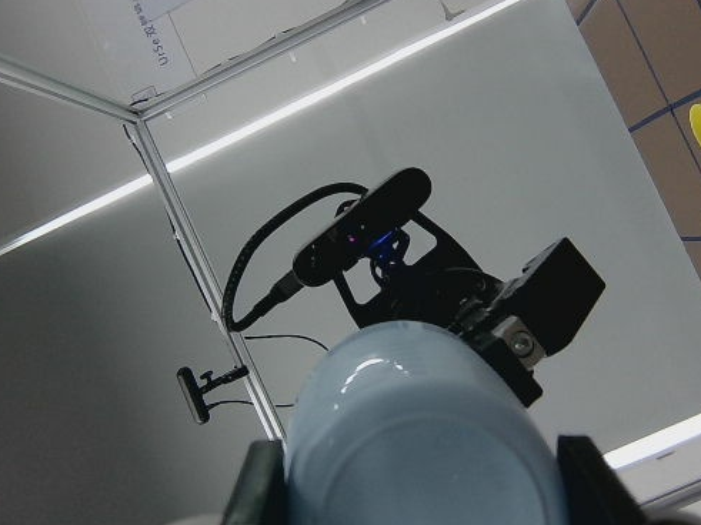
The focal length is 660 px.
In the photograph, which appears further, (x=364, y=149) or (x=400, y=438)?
(x=364, y=149)

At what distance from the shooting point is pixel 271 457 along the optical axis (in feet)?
0.483

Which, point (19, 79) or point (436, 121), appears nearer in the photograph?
point (19, 79)

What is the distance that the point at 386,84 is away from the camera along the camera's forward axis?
2.500 metres

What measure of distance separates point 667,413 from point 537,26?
1507mm

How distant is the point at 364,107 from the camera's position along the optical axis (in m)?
2.516

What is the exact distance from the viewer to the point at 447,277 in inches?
12.51

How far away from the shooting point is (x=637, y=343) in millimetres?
2428

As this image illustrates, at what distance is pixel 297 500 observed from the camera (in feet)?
0.472

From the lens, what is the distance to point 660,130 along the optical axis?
1153 mm

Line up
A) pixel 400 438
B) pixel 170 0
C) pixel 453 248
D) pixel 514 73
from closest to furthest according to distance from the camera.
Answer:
pixel 400 438
pixel 453 248
pixel 514 73
pixel 170 0

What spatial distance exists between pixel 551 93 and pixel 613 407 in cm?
118.6

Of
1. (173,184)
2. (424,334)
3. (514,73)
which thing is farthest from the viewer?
(514,73)

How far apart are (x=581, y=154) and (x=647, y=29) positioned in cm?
145.4

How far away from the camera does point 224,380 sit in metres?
1.415

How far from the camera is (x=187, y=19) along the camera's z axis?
2.664 m

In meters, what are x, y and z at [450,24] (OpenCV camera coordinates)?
(0.375, -0.894, 2.449)

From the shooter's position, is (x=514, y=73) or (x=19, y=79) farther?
(x=514, y=73)

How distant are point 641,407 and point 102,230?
2.182 meters

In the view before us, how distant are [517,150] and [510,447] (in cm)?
242.8

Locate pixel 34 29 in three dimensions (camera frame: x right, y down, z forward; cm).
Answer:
(-130.7, -96.8, 274.6)

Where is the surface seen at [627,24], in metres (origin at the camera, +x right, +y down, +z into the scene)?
(0.463, -0.397, 1.078)

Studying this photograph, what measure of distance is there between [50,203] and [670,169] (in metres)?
2.350
